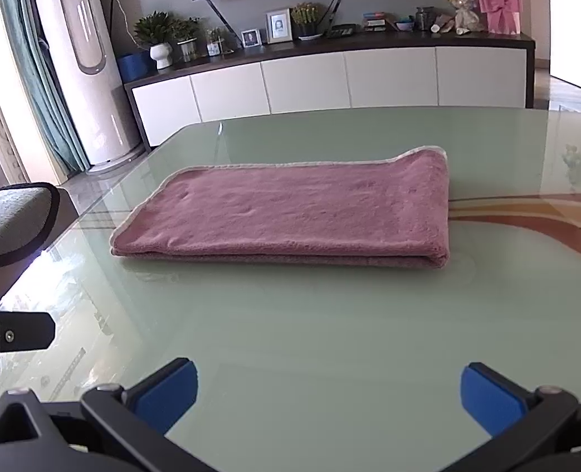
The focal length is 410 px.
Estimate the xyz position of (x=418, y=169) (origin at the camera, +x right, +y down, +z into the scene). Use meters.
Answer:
(0.138, -0.074, 0.437)

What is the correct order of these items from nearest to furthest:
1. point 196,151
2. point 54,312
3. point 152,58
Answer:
point 54,312, point 196,151, point 152,58

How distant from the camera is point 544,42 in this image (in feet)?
7.695

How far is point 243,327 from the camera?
0.330 metres

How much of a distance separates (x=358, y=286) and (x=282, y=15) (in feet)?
6.549

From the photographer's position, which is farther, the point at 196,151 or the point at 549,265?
the point at 196,151

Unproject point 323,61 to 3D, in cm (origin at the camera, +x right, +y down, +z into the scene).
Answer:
(13.3, -77.7, 172.6)

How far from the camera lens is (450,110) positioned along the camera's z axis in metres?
0.646

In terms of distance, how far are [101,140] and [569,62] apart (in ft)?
10.217

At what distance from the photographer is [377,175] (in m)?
0.455

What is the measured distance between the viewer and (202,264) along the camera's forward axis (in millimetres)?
415

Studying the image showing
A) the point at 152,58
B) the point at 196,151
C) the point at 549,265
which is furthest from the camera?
the point at 152,58

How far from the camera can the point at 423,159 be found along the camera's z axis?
0.451 meters

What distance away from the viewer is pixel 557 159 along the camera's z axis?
460 mm

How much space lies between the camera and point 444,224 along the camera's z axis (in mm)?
364

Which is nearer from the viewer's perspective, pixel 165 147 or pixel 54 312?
pixel 54 312

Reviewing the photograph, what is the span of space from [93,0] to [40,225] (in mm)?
1981

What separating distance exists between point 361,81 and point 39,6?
204.9cm

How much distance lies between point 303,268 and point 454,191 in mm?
197

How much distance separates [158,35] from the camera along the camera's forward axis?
7.190 ft

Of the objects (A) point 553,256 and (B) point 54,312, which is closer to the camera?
(A) point 553,256

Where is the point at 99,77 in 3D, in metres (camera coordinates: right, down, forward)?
(-1.189, -0.989, 2.248)

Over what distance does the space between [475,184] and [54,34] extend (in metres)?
2.607
